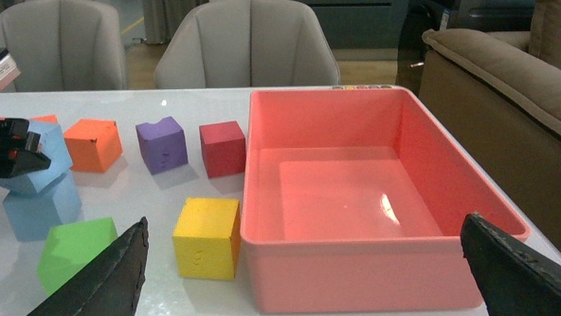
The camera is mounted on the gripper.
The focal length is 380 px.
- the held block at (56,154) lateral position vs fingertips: 24.2 cm left
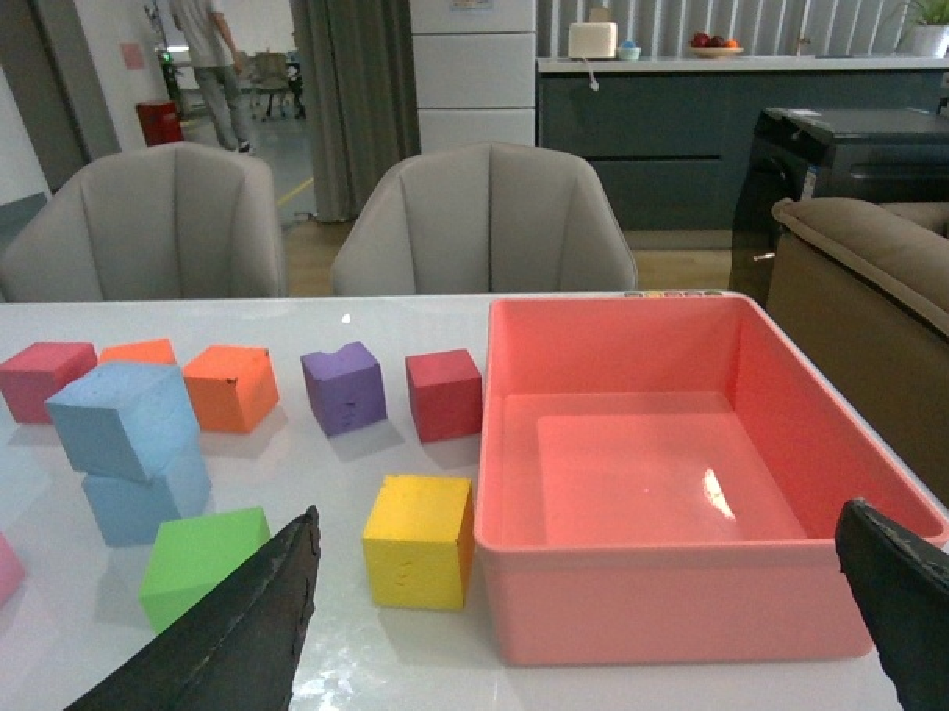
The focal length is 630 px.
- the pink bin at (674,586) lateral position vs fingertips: 8.2 cm right
